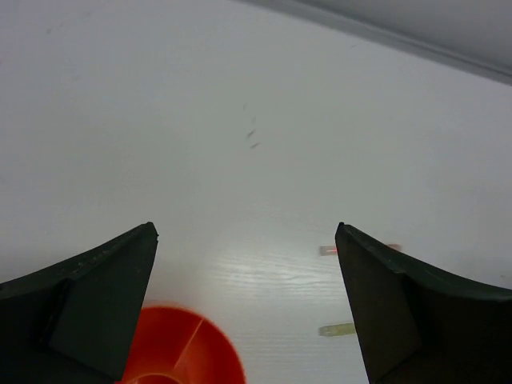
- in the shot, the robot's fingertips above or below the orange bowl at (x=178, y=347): Above.
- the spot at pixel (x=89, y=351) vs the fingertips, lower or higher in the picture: Lower.
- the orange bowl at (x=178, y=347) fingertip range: 17.9 cm.
